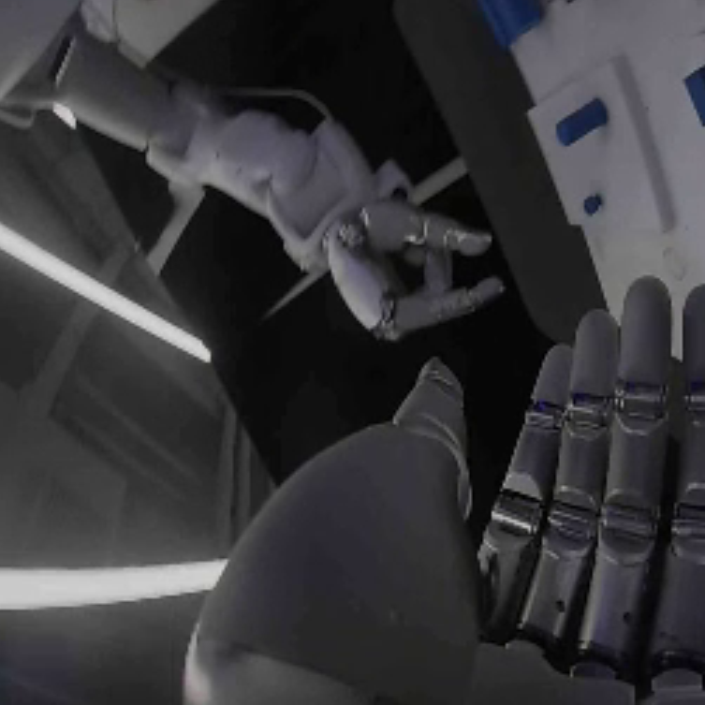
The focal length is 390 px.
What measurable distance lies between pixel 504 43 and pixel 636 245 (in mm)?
190

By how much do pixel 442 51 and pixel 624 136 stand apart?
0.395 m

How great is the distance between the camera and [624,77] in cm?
18.4

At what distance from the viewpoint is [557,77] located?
0.886ft

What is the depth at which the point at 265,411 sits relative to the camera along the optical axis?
4.340 ft

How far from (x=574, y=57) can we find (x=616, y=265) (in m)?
0.160

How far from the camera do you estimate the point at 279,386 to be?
1315mm

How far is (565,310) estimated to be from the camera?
0.502 metres

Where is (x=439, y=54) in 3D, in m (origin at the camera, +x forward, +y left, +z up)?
(0.528, -0.116, 0.375)

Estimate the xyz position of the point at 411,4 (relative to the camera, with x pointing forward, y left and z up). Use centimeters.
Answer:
(52.1, -6.9, 44.5)

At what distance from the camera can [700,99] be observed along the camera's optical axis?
0.365 ft

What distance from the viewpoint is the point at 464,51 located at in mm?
437

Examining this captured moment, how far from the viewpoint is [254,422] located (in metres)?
1.323

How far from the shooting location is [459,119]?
23.64 inches

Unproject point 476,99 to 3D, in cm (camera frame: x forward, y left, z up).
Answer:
(49.0, -16.1, 29.4)

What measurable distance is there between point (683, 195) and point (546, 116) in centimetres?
15.1
